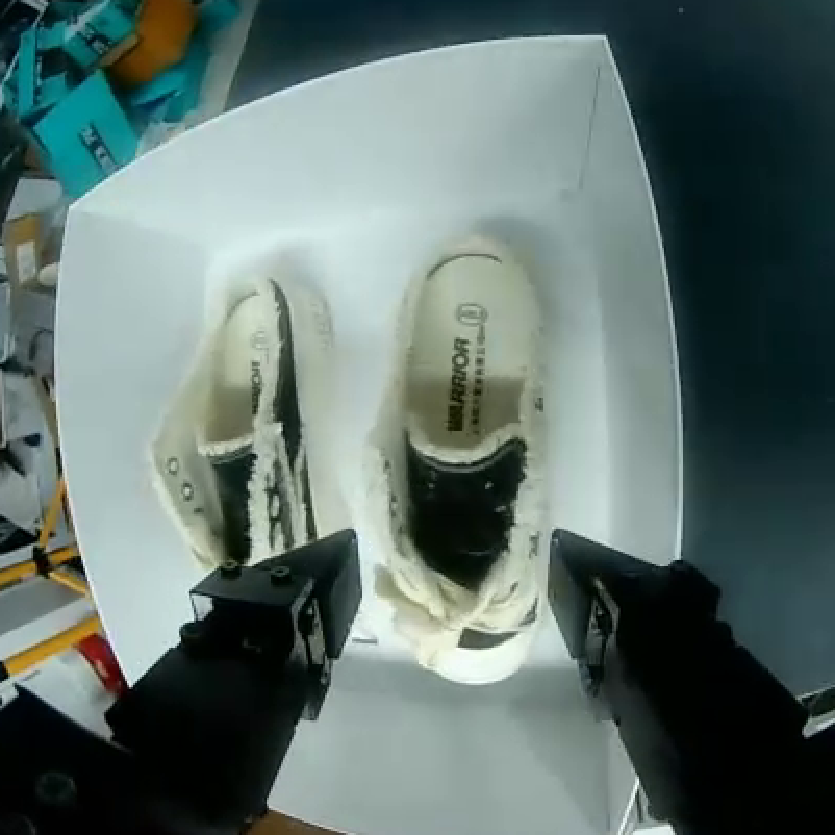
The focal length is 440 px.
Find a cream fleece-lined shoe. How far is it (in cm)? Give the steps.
Location: (465, 450)
Edges: (363, 463), (542, 458)
Size in the image = √((542 − 363)² + (463 − 458)²) = 179 px
Actual size ≈ 7.8 cm
Distance from the camera = focal length × actual size / size in the image = 440 × 7.8 / 179 = 19.2 cm
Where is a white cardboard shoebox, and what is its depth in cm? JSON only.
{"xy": [373, 136], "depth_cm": 18.5}
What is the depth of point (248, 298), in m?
0.267
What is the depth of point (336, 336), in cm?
28.5
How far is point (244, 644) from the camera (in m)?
0.062
